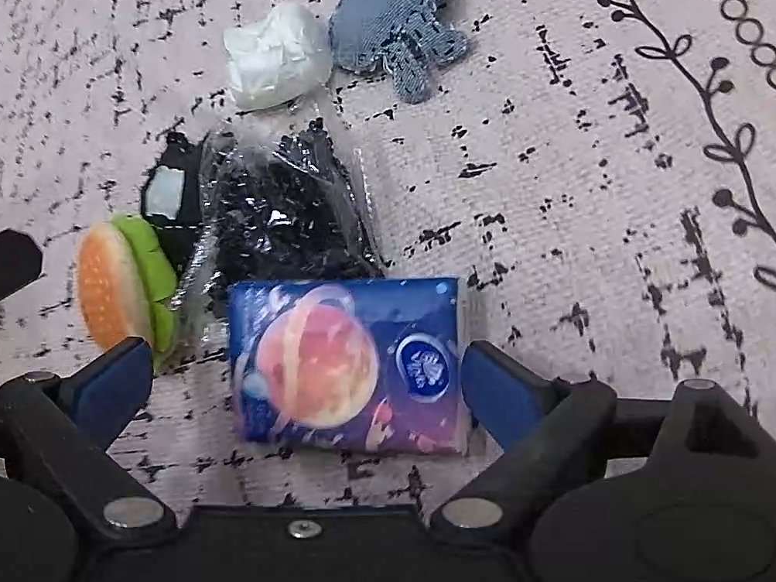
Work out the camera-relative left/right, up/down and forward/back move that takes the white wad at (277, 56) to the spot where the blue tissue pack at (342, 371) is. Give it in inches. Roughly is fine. 1 inch right, 4 inches down, 2 inches back
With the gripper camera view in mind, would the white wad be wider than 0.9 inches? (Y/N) Y
